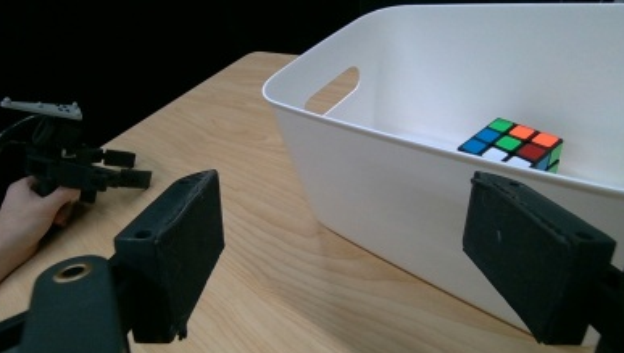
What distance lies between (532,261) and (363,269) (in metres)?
0.234

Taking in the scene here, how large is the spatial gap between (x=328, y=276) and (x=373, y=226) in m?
0.072

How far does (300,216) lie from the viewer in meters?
0.366

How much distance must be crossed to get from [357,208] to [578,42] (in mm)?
205

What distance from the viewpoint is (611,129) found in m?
0.270

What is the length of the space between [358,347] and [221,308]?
0.125 m

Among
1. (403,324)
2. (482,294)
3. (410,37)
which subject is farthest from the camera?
(410,37)

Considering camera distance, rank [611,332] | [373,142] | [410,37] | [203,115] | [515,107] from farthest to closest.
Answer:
[203,115] > [410,37] > [515,107] > [373,142] > [611,332]

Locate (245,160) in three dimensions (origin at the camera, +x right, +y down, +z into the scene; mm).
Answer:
(-88, -21, 470)

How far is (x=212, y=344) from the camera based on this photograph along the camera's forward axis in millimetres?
282

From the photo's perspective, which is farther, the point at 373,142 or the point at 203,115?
the point at 203,115

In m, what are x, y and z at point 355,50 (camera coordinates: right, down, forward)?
(0.042, -0.121, 0.339)

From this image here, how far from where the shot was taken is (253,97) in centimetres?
60.7

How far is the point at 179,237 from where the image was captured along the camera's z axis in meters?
0.075

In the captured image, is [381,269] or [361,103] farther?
[361,103]

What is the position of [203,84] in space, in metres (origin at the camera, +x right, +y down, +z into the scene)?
(-0.218, -0.186, 0.711)

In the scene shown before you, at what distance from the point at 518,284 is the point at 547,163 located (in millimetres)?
243

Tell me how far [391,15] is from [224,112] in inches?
13.43

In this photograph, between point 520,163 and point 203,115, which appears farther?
point 203,115

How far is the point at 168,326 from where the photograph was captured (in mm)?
71

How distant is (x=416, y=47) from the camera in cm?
34.4

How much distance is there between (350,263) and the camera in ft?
1.011

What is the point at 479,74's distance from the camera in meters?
0.320
